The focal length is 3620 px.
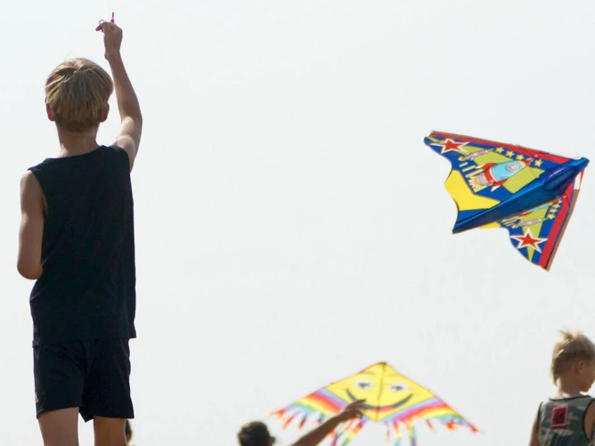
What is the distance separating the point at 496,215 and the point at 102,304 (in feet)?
33.2

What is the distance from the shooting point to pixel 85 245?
1355 centimetres

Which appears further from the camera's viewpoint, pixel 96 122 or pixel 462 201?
pixel 462 201

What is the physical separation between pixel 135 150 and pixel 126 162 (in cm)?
28

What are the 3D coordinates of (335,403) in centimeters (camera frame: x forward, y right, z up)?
(2733, 29, -136)

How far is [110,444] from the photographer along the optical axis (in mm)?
13872

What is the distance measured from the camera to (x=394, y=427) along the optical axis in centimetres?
2649

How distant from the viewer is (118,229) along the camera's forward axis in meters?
13.7

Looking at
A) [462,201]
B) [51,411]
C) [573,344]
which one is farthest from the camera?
[462,201]

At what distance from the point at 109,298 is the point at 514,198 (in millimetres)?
10113

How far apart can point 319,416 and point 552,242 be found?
4303 millimetres

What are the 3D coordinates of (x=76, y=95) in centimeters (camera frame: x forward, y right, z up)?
(1378, -84, 48)

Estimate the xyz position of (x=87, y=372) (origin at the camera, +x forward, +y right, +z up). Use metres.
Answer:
(13.70, -0.79, -0.56)

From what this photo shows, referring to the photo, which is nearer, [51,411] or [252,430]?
[51,411]

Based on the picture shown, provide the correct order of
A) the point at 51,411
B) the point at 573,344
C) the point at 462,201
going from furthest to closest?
the point at 462,201, the point at 573,344, the point at 51,411

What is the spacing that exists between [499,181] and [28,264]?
10.6 meters

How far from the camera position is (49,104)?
13859 millimetres

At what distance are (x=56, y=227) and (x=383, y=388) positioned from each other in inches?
549

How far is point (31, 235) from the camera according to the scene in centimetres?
1340

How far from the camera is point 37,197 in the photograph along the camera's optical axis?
530 inches

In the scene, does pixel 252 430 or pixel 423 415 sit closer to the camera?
pixel 252 430

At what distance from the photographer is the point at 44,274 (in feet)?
44.6

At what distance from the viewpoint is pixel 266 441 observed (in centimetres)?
2109
